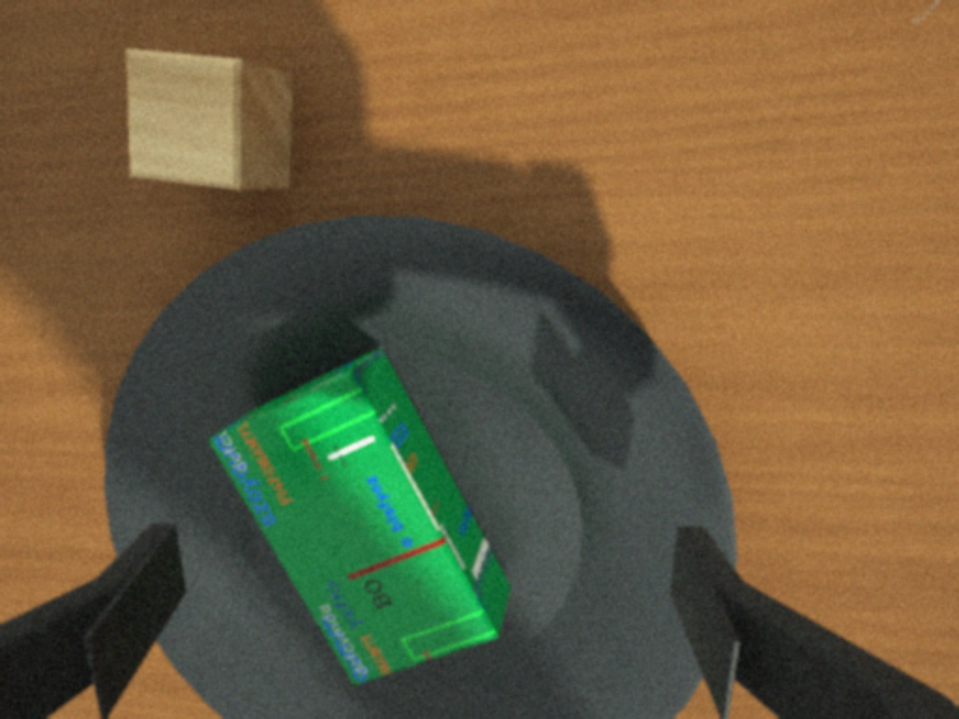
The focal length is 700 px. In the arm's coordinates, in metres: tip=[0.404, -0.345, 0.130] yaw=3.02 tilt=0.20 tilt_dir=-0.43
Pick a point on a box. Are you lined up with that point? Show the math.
Box: pixel (368, 519)
Spot straight below the gripper: (467, 477)
Offset right in the picture ~ -0.019 m
Offset up in the picture ~ 0.000 m
Picture right, in the arm's axes = (cos(yaw), sin(yaw)) = (cos(3.02), sin(3.02)) = (-0.993, 0.121)
Picture up, in the arm's axes = (-sin(yaw), cos(yaw)) = (-0.121, -0.993)
Move = offset right * picture right + offset up * picture up = -0.019 * (-0.993, 0.121) + 0.000 * (-0.121, -0.993) = (0.019, -0.002) m
Target = tip + move = (0.404, -0.345) + (0.019, -0.002) = (0.423, -0.347) m
Length of the move = sqrt(0.019**2 + (-0.002)**2) = 0.019 m
Lined up (within 0.02 m)? 0.019 < 0.02, so yes
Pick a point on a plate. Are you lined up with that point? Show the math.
Plate: pixel (510, 431)
Spot straight below the gripper: (467, 477)
Offset right in the picture ~ 0.010 m
Offset up in the picture ~ 0.013 m
Picture right, in the arm's axes = (cos(yaw), sin(yaw)) = (cos(3.02), sin(3.02)) = (-0.993, 0.121)
Picture up, in the arm's axes = (-sin(yaw), cos(yaw)) = (-0.121, -0.993)
Move = offset right * picture right + offset up * picture up = 0.010 * (-0.993, 0.121) + 0.013 * (-0.121, -0.993) = (-0.012, -0.012) m
Target = tip + move = (0.404, -0.345) + (-0.012, -0.012) = (0.392, -0.357) m
Length of the move = sqrt((-0.012)**2 + (-0.012)**2) = 0.017 m
Lined up (within 0.02 m)? 0.017 < 0.02, so yes
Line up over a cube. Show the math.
Cube: pixel (208, 120)
Spot straight below the gripper: (467, 477)
Offset right in the picture ~ -0.051 m
Offset up in the picture ~ 0.086 m
Picture right, in the arm's axes = (cos(yaw), sin(yaw)) = (cos(3.02), sin(3.02)) = (-0.993, 0.121)
Picture up, in the arm's axes = (-sin(yaw), cos(yaw)) = (-0.121, -0.993)
Move = offset right * picture right + offset up * picture up = -0.051 * (-0.993, 0.121) + 0.086 * (-0.121, -0.993) = (0.040, -0.092) m
Target = tip + move = (0.404, -0.345) + (0.040, -0.092) = (0.444, -0.437) m
Length of the move = sqrt(0.040**2 + (-0.092)**2) = 0.100 m
Lined up before the move (within 0.02 m)? 0.100 >= 0.02, so no
